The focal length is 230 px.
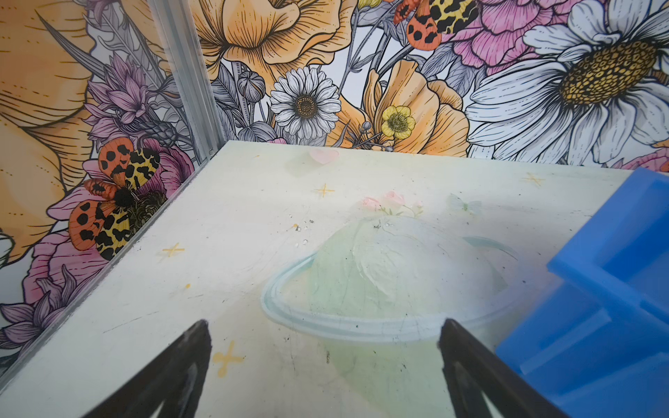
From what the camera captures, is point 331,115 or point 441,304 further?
point 331,115

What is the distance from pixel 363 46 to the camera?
0.36 meters

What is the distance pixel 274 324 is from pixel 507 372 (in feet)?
0.57

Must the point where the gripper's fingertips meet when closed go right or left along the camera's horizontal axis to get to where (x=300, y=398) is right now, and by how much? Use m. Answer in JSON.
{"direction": "left", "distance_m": 0.019}

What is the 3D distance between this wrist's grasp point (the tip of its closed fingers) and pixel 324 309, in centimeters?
12.5

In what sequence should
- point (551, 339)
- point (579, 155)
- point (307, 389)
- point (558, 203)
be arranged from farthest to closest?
point (579, 155), point (558, 203), point (307, 389), point (551, 339)

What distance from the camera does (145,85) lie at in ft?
1.09

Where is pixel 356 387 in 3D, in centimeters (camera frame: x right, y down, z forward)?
(2.1, 12.6, 17.1)

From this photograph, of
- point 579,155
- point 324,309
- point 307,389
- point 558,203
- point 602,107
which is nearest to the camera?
point 307,389

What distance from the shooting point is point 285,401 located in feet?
0.54

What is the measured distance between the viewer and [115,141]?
29.8 centimetres

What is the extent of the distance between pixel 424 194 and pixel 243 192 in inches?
10.28

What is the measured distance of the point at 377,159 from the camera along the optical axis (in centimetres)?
40.7

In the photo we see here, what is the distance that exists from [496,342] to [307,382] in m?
0.16

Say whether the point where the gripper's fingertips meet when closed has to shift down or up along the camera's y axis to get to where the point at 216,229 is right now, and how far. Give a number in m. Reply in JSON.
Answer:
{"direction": "up", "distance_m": 0.021}

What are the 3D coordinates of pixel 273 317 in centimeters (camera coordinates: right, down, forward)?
(-4.9, 9.4, 20.8)

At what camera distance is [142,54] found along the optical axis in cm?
32.4

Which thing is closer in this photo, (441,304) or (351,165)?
(441,304)

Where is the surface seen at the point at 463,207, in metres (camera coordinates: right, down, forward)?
(0.183, 0.006, 0.316)

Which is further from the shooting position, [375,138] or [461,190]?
[375,138]

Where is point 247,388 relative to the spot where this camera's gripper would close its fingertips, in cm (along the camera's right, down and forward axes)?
(-5.7, 7.5, 7.6)

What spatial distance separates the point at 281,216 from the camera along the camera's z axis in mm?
301

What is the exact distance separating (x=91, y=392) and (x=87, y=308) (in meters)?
0.07

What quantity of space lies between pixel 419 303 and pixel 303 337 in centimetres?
11.0

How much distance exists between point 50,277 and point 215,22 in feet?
1.24

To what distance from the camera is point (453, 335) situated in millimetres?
90

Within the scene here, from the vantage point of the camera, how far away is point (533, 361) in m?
0.15
